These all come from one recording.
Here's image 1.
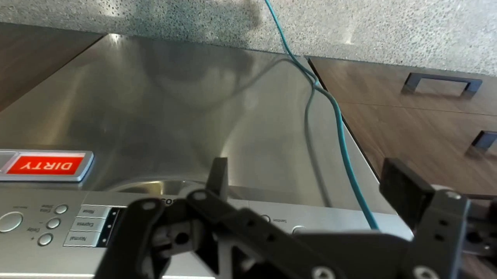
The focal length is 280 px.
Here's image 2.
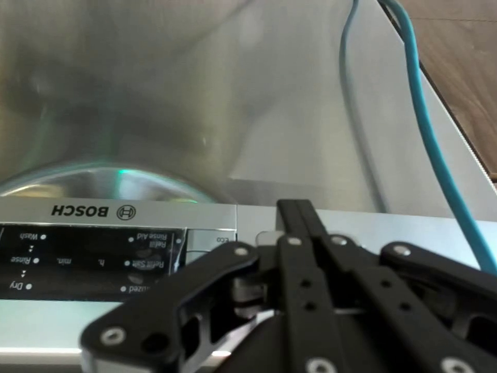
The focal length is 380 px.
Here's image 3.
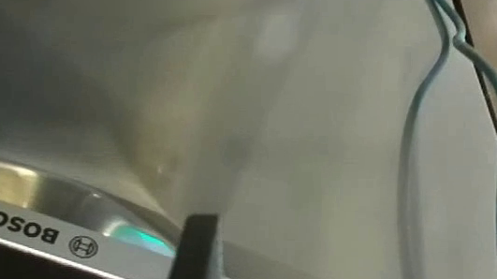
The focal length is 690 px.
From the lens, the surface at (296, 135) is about 0.45m away.
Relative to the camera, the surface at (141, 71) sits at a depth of 0.44m.
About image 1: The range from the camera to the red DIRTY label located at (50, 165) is 0.36m.
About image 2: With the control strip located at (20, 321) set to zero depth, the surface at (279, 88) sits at 0.18m.
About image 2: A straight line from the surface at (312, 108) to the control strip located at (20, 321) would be 0.28m long.
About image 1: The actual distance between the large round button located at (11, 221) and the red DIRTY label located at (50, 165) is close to 0.09m.
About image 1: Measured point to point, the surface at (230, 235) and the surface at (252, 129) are 0.42m apart.
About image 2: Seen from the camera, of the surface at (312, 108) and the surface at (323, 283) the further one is the surface at (312, 108).
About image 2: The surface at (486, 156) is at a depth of 0.34m.
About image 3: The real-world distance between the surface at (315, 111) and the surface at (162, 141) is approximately 0.13m.
